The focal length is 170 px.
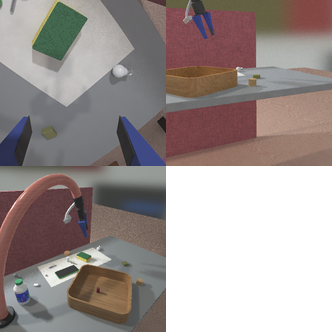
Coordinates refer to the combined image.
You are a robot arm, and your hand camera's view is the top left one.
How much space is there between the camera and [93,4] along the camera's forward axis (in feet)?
0.928

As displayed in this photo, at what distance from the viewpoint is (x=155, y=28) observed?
1.177ft

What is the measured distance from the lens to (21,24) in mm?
266

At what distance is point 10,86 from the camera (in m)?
0.333

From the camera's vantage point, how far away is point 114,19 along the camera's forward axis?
1.032 ft

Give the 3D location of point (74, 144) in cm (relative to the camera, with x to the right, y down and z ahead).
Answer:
(-2.8, 20.9, 53.7)

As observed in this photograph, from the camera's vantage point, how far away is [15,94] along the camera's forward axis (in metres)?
0.350

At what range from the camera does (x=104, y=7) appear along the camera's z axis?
0.292 meters

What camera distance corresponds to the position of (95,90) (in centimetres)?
41.5

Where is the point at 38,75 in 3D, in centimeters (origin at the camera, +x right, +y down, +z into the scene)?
(-9.4, -1.6, 33.7)

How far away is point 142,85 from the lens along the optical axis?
0.462 m
